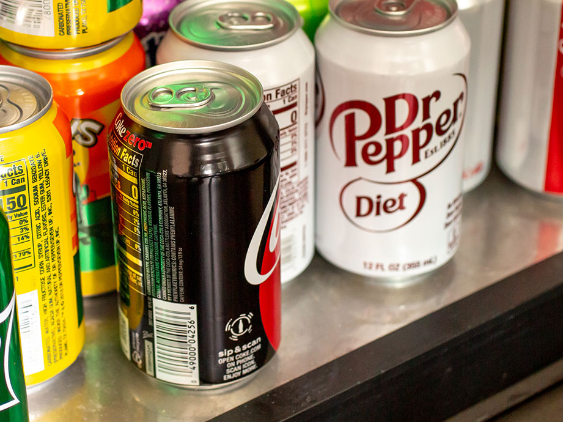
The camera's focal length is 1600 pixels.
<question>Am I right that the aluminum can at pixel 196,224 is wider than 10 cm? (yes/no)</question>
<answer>No</answer>
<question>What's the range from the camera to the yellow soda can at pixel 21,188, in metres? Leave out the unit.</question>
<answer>0.607</answer>
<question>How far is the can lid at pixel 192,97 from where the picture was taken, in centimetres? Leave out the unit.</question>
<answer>62.6</answer>
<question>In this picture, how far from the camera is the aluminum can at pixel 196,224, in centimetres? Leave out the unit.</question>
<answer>60.7</answer>
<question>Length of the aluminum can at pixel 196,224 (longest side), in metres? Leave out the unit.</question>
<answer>0.127</answer>
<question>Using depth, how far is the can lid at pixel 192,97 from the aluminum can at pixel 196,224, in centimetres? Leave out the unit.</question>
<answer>5.2</answer>
